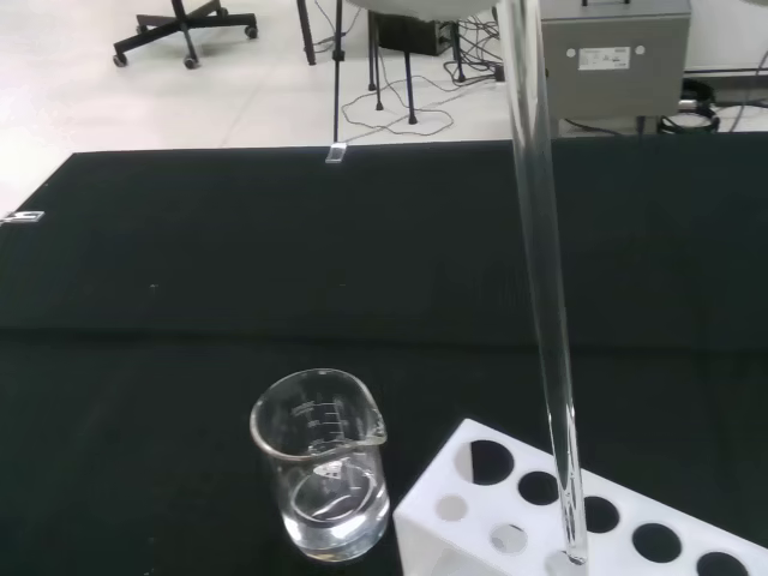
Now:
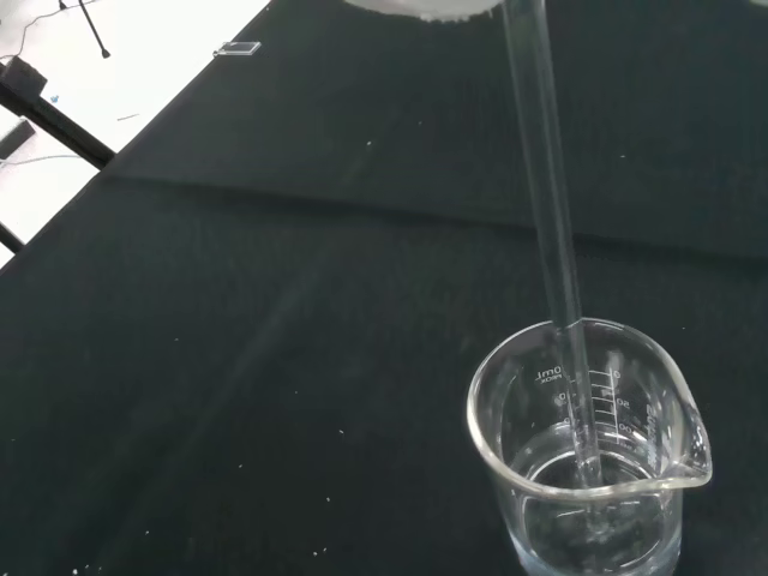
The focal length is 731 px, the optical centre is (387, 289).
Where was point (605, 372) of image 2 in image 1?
[332, 403]
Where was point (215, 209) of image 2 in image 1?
[20, 346]
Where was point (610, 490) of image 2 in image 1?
[334, 450]
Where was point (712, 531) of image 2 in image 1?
hidden
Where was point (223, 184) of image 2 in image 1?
[25, 325]
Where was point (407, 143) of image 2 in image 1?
[184, 284]
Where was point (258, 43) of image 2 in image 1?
[42, 212]
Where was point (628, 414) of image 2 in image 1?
[348, 430]
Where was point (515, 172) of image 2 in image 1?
[268, 300]
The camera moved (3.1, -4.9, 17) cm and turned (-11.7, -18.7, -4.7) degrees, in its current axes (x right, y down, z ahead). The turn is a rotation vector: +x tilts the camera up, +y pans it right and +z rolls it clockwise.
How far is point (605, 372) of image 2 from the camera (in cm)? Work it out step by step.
In image 1: (332, 403)
Lens distortion: small
Without the rotation = (332, 403) rotated by (11.7, 18.7, 4.7) degrees = (571, 258)
Disparity in y = 258 − 372 = -114 px
Pixels from centre = 258 − 289 = -31 px
Depth = (focal length × move down − pixels from centre × move ahead) ÷ disparity = (731 × (-4.9) − (-31) × 17) ÷ (-114) = (-3581.9 − (-527)) ÷ (-114) = -3054.9 ÷ (-114) = 26.8 cm
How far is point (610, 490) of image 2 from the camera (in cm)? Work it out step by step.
In image 1: (334, 450)
Lens distortion: small
Without the rotation = (334, 450) rotated by (11.7, 18.7, 4.7) degrees = (569, 304)
Disparity in y = 304 − 490 = -186 px
Pixels from centre = 304 − 289 = 15 px
Depth = (focal length × move down − pixels from centre × move ahead) ÷ disparity = (731 × (-4.9) − 15 × 17) ÷ (-186) = (-3581.9 − 255) ÷ (-186) = -3836.9 ÷ (-186) = 20.6 cm
